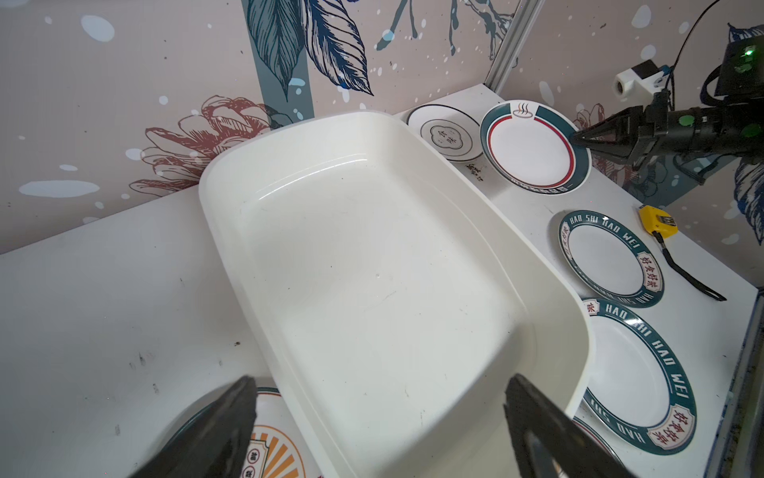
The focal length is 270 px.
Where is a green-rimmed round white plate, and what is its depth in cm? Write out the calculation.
Location: (638, 395)
Edges: (639, 317), (640, 449)
Size in pixels = √((640 − 639)² + (449 − 317)²) = 132 px
Actual size ≈ 17.2 cm
Distance = focal length × actual size ÷ size in pixels = 270 × 17.2 ÷ 132 = 35.2 cm
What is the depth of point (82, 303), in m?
0.320
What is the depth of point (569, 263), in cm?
44.7
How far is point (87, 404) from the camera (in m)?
0.273
